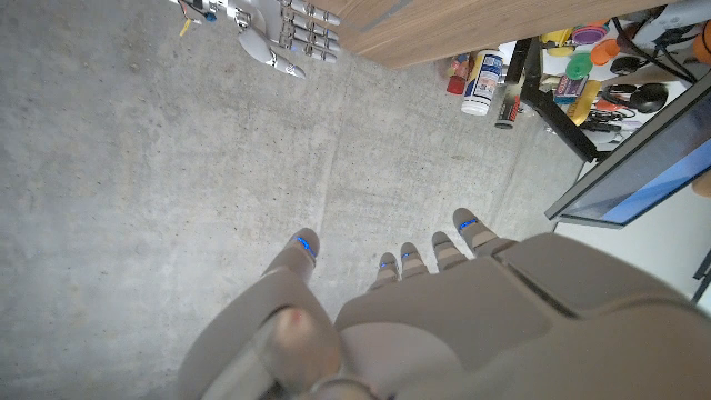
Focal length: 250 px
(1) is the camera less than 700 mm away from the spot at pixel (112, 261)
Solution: No
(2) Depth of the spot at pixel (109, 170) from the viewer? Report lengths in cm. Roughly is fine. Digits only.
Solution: 79
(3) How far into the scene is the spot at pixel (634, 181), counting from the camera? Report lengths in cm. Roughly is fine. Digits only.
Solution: 64
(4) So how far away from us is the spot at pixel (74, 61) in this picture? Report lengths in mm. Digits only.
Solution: 693
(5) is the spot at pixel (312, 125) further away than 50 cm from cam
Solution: Yes
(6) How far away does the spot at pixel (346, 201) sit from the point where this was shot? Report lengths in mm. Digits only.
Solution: 1182
